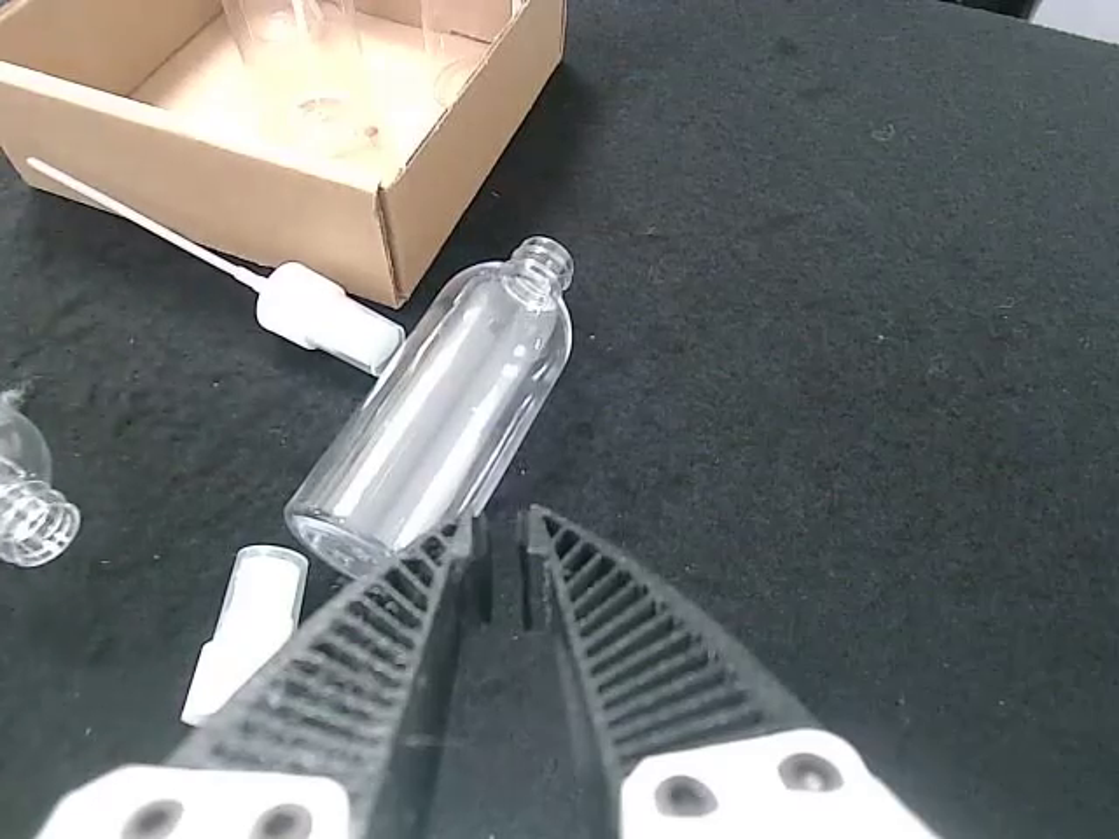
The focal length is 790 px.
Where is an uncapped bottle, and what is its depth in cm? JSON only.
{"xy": [437, 420], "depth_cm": 19.4}
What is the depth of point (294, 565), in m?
0.205
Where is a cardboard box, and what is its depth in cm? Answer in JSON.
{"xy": [263, 203], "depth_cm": 23.6}
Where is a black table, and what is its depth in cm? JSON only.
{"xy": [841, 348], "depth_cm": 24.8}
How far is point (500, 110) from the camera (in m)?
0.271
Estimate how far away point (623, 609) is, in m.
0.104
